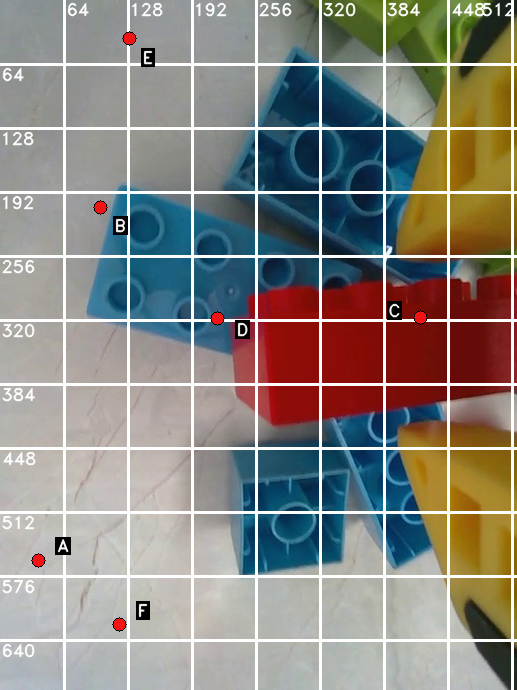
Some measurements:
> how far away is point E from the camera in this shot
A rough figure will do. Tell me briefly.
The camera is 4 inches from point E.
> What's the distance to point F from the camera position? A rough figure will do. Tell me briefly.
It's roughly 6 inches from the lens.
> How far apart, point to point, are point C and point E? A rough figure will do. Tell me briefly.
Roughly 4 inches.
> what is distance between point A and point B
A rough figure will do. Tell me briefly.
The distance is about 4 inches.
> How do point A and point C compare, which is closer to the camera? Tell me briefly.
It looks like point C is nearer.
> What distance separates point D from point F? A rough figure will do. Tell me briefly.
It comes to 5 inches.
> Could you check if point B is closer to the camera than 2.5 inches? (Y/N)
N
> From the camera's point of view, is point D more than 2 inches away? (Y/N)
Y
